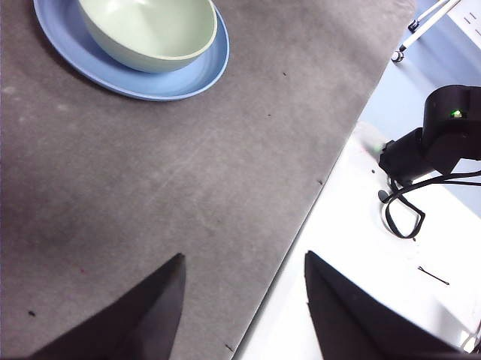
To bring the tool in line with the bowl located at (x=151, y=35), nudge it left.
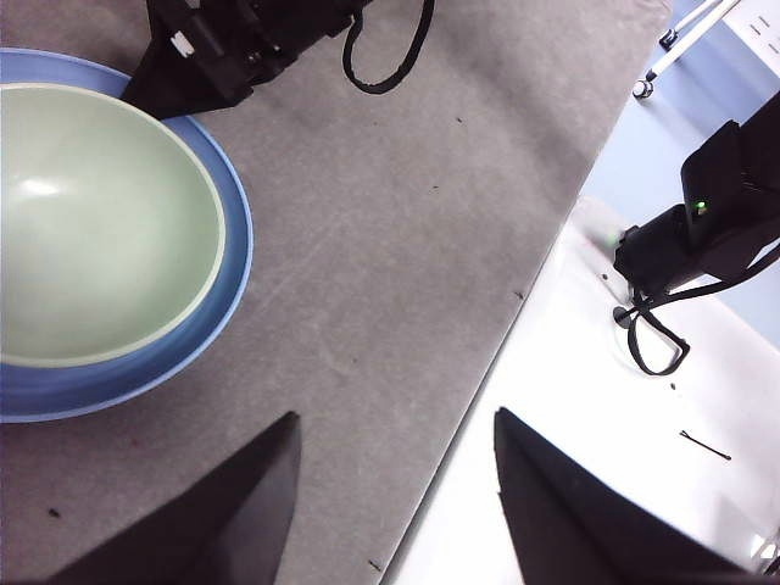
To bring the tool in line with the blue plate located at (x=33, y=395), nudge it left.
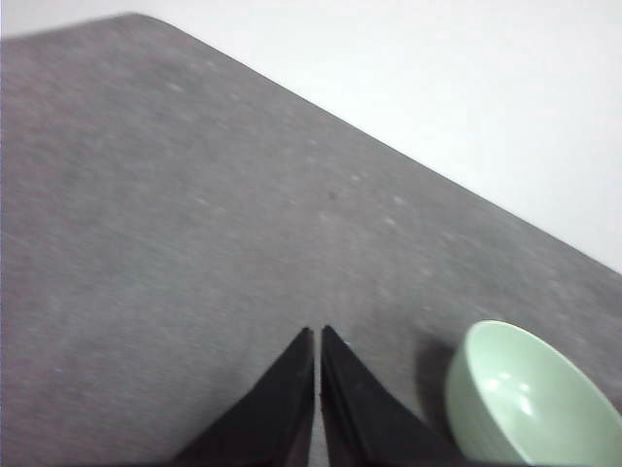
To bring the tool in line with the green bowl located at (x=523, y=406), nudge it right.
